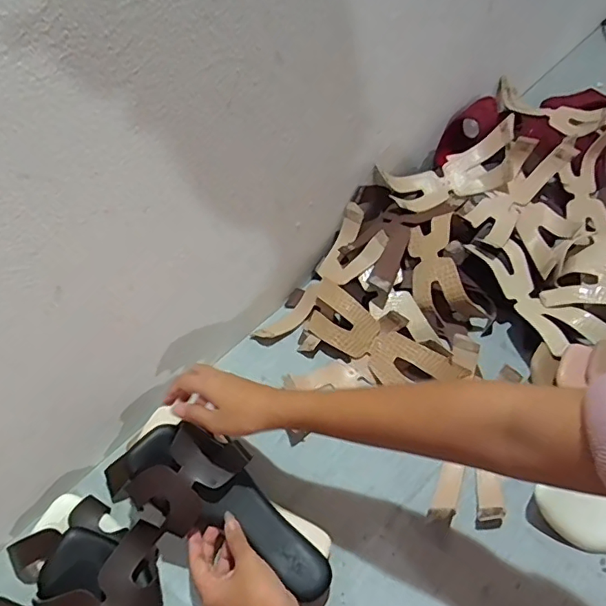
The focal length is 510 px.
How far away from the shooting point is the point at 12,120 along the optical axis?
33.8cm

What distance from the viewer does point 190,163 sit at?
469 mm

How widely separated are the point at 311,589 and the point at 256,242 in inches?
14.66

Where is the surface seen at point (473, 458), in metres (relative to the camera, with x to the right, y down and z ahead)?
(0.124, 0.113, 0.364)

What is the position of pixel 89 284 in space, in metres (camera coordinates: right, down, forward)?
(-0.186, -0.016, 0.456)

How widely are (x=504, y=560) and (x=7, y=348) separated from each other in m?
0.51

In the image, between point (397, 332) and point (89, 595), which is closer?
point (89, 595)

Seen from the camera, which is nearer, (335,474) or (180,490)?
(180,490)

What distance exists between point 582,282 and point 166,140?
1.673 ft

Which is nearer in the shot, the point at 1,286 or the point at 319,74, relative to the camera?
the point at 1,286

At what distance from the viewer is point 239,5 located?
0.41 metres

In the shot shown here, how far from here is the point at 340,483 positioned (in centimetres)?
58.9

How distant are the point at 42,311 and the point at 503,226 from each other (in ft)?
1.91

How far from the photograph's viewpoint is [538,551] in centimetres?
51.1

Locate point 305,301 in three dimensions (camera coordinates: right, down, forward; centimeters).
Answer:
(0.5, -0.2, 71.0)

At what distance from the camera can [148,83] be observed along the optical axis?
0.39 meters

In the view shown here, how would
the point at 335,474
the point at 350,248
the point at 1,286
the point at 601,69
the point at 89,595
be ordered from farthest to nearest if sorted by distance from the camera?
the point at 601,69 > the point at 350,248 > the point at 335,474 > the point at 89,595 > the point at 1,286

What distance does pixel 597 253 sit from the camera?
0.64 metres

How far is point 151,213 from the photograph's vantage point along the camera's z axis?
46.6 centimetres

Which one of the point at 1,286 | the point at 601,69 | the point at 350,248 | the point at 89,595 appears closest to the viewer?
the point at 1,286

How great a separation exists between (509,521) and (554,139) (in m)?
0.60

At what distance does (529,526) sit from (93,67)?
1.880 ft

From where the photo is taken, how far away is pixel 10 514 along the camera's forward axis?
563mm
